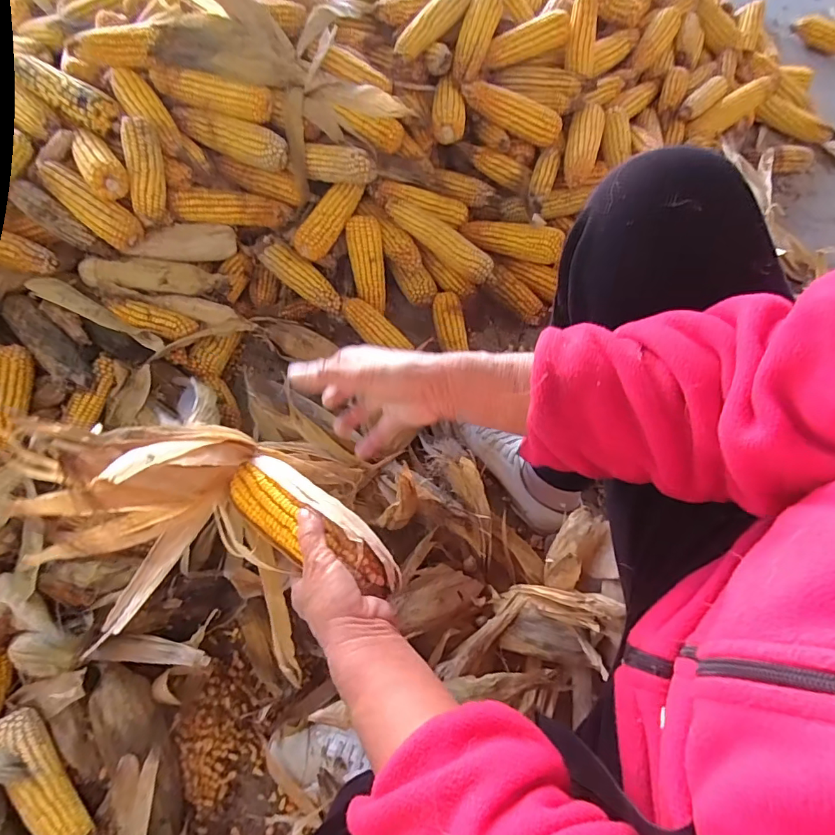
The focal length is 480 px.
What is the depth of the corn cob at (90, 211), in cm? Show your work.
Opposite edges: (35, 165), (141, 239)
Actual size ≈ 17.7 cm
Size in the image = √((141 − 35)² + (239 − 165)²) = 129 px
Distance = focal length × actual size ÷ size in the image = 480 × 17.7 ÷ 129 = 65.9 cm
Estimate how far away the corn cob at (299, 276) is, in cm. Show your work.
Opposite edges: (261, 246), (341, 307)
Actual size ≈ 16.3 cm
Size in the image = √((341 − 261)² + (307 − 246)²) = 101 px
Distance = focal length × actual size ÷ size in the image = 480 × 16.3 ÷ 101 = 77.5 cm
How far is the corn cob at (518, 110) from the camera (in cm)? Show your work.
Opposite edges: (462, 88), (559, 135)
Actual size ≈ 17.8 cm
Size in the image = √((559 − 462)² + (135 − 88)²) = 108 px
Distance = focal length × actual size ÷ size in the image = 480 × 17.8 ÷ 108 = 79.1 cm
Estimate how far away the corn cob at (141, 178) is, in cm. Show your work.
Opposite edges: (136, 116), (155, 227)
Actual size ≈ 15.4 cm
Size in the image = √((155 − 136)² + (227 − 116)²) = 113 px
Distance = focal length × actual size ÷ size in the image = 480 × 15.4 ÷ 113 = 65.4 cm
